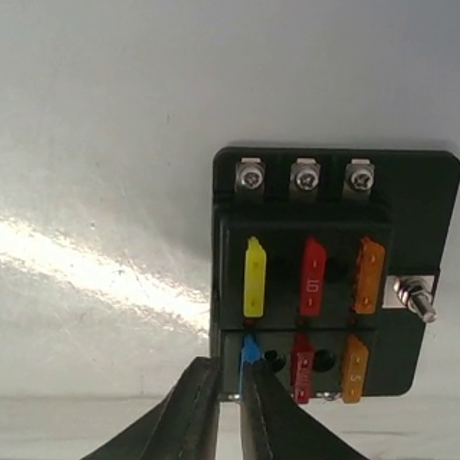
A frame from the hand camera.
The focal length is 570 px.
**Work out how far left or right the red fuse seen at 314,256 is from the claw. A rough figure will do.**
The left-right offset of the red fuse seen at 314,256 with respect to the end effector is 25 millimeters to the right.

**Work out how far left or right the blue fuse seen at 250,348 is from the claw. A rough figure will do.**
The left-right offset of the blue fuse seen at 250,348 with respect to the end effector is 9 millimeters to the right.

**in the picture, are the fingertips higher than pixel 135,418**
Yes.

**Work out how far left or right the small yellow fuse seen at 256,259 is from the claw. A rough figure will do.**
The left-right offset of the small yellow fuse seen at 256,259 with respect to the end effector is 10 millimeters to the right.

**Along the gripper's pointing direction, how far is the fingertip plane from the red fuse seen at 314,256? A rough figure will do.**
Looking down the gripper's axis, the fingertips are behind the red fuse seen at 314,256 by 20 millimeters.

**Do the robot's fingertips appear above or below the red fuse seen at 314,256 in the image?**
The robot's fingertips appear below the red fuse seen at 314,256 in the image.

